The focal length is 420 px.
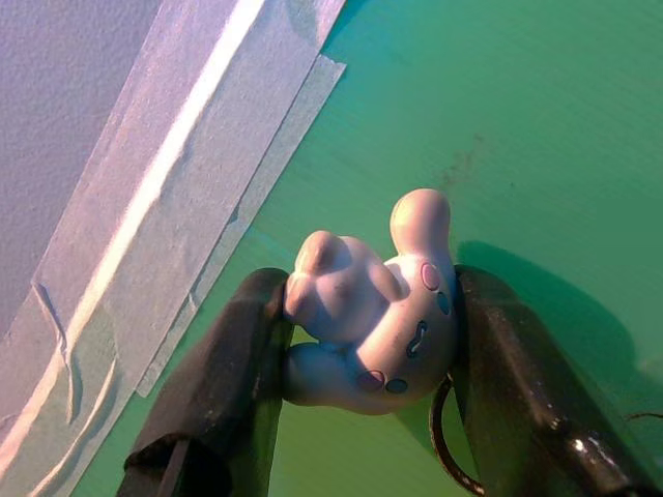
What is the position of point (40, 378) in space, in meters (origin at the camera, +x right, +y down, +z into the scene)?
(-0.092, 0.041, 0.131)

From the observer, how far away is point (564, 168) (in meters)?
0.107

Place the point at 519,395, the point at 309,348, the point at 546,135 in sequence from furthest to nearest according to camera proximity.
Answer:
the point at 546,135 > the point at 309,348 > the point at 519,395

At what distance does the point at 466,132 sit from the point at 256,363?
0.081 metres

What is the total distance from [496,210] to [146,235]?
3.86 inches

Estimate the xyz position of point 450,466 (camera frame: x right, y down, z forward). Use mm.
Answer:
(24, 46, 88)

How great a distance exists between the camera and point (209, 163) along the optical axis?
4.70 inches

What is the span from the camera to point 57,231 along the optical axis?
125mm

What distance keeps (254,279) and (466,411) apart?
0.050 meters

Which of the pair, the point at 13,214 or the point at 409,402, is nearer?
the point at 409,402

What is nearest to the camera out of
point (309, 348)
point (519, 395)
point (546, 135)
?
point (519, 395)

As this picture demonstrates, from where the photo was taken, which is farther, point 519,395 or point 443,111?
point 443,111

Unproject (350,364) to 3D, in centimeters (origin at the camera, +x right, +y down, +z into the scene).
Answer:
(0.3, 2.3, 8.2)

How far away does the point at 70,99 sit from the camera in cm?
11.9

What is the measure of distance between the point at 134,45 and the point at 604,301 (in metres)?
0.140

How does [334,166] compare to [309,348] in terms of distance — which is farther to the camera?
[334,166]

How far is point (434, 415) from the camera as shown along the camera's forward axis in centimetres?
9.3

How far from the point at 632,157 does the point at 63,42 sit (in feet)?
0.500

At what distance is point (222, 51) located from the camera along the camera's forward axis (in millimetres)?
113

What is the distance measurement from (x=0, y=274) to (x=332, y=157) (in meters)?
0.105

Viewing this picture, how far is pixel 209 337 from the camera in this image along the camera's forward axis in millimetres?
71

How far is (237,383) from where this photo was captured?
62 millimetres

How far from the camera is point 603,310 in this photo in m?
0.104
